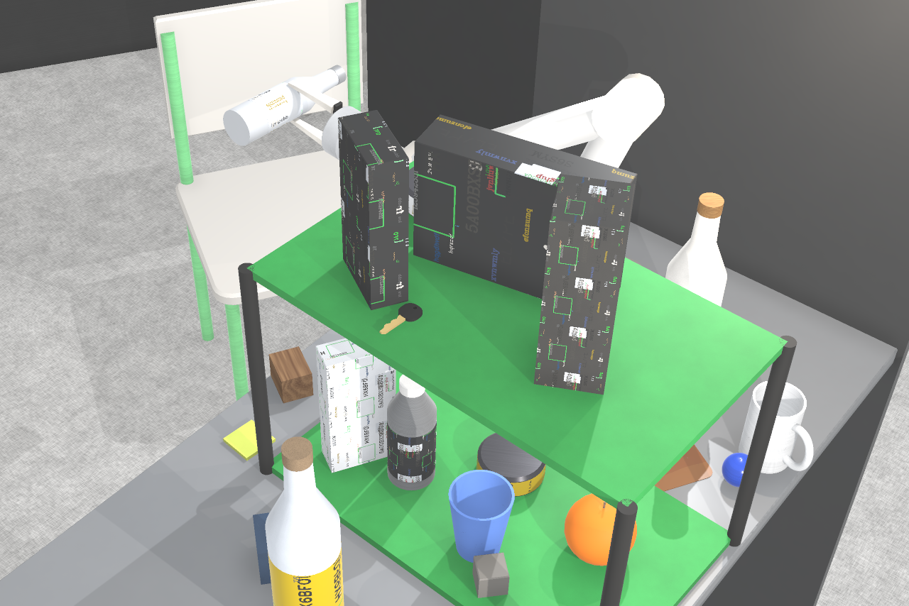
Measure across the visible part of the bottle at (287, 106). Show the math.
True size: about 5.7 cm
Edge pixels: (276, 85), (294, 118)
Size in pixels = sqrt((294 - 276)^2 + (118 - 85)^2) = 38 px
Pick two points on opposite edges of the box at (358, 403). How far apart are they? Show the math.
True size: about 8.3 cm
Edge pixels: (319, 406), (388, 402)
Size in pixels = sqrt((388 - 319)^2 + (406 - 402)^2) = 69 px
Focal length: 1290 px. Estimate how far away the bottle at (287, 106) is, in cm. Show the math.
Distance from the camera = focal length * true size / size in pixels = 1290 * 5.7 / 38 = 193.5 cm
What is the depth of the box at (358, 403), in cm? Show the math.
Distance from the camera = focal length * true size / size in pixels = 1290 * 8.3 / 69 = 155.2 cm
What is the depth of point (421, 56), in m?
2.78
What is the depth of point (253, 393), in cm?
150.8
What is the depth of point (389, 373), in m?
1.52
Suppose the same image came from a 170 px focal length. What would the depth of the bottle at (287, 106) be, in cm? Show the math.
Distance from the camera = focal length * true size / size in pixels = 170 * 5.7 / 38 = 25.5 cm
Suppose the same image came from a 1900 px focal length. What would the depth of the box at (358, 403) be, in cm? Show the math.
Distance from the camera = focal length * true size / size in pixels = 1900 * 8.3 / 69 = 228.6 cm
